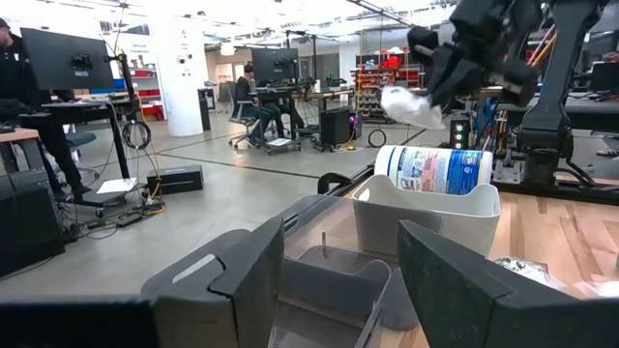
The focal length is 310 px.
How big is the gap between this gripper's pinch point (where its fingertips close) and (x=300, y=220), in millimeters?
325

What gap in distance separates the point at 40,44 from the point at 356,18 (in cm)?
360.1

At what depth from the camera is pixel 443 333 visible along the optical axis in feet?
0.252

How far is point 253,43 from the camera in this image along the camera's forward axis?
460.3 cm

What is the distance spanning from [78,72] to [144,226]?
3.513 feet

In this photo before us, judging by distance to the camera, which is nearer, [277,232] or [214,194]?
[277,232]

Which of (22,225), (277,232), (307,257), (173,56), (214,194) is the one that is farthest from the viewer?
(173,56)

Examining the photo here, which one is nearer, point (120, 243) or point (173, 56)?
point (120, 243)

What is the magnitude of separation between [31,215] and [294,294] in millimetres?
2097

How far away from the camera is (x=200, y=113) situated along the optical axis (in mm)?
4381

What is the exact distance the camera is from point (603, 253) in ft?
1.080

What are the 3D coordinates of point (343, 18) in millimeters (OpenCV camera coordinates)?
(437, -2191, 4306)

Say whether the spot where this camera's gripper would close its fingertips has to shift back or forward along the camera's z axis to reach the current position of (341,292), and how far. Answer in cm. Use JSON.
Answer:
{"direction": "forward", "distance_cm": 17.5}

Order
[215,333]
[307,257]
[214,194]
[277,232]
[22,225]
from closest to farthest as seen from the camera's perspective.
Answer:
[215,333] < [277,232] < [307,257] < [22,225] < [214,194]

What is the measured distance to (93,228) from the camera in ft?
6.919

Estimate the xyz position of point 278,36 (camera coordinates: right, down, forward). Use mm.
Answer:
(-494, -2045, 4520)

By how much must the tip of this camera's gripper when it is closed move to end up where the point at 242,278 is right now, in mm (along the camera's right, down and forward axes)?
(-25, 2, -45)

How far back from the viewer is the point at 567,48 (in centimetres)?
54.9

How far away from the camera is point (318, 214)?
1.484ft

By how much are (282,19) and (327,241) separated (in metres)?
4.643

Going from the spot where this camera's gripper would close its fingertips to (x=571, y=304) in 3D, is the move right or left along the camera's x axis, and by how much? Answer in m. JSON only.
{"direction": "right", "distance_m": 0.027}

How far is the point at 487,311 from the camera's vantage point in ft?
0.198

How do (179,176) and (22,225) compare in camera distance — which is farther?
(179,176)

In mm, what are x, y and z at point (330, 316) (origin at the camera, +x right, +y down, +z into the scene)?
(17, 127, 286)

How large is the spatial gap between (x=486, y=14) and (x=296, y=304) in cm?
39.2

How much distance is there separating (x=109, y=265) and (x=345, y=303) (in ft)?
6.140

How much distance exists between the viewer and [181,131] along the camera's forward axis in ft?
14.033
